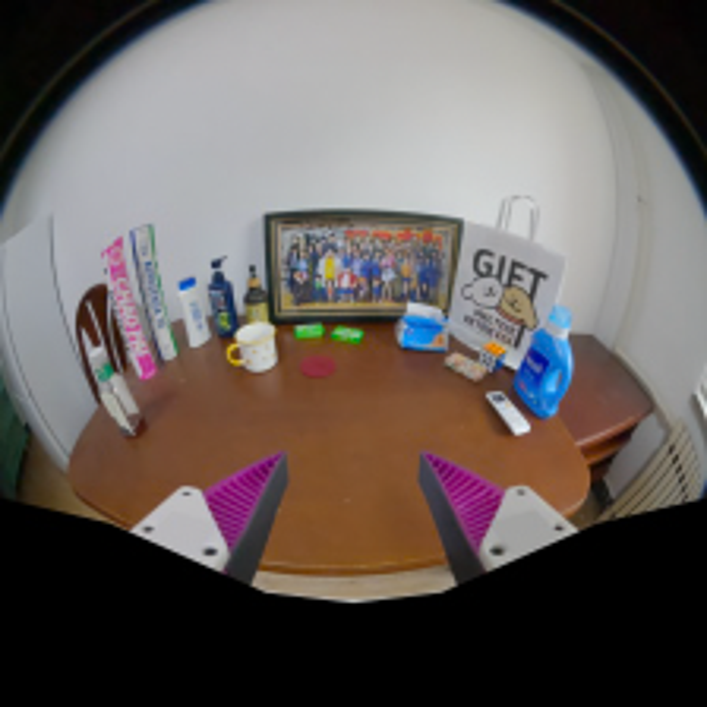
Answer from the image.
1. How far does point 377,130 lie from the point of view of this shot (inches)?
24.4
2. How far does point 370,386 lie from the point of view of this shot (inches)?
23.8
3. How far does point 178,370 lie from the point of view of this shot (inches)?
24.4
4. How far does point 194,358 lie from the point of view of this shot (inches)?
26.3
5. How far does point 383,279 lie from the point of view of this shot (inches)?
32.0
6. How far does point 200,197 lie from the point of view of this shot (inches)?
26.4
